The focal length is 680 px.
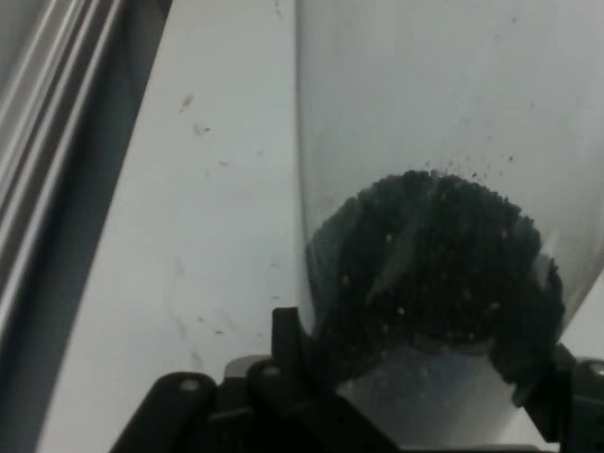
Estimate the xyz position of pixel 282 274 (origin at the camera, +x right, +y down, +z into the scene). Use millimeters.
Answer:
(-12, 29, 407)

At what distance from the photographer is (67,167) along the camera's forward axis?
0.65 meters

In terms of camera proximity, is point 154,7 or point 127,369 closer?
point 127,369

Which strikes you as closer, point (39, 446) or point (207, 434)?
point (207, 434)

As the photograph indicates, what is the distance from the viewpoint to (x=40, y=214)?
0.60 metres

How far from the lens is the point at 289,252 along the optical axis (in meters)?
0.41

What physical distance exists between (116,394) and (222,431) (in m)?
0.28

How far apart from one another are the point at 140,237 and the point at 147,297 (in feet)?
0.16

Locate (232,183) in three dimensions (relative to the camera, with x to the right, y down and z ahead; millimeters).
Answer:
(-47, -30, 463)

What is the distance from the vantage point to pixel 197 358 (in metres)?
0.39

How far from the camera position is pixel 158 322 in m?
0.41

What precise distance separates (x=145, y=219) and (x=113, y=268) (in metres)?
0.04

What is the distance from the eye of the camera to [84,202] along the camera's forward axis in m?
0.69

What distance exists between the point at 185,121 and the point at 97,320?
0.17 m

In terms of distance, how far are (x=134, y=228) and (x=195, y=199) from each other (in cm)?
4.6

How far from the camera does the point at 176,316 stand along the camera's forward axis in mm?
410

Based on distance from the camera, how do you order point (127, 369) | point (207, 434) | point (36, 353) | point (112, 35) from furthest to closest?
1. point (112, 35)
2. point (36, 353)
3. point (127, 369)
4. point (207, 434)

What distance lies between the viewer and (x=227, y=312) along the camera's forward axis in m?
0.40

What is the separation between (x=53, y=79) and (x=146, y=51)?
0.794 feet

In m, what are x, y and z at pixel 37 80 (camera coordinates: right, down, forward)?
(-0.255, -0.142, 0.654)

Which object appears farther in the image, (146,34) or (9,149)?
(146,34)

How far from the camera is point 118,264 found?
447 mm

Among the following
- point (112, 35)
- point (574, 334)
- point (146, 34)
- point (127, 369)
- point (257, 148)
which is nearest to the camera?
point (574, 334)
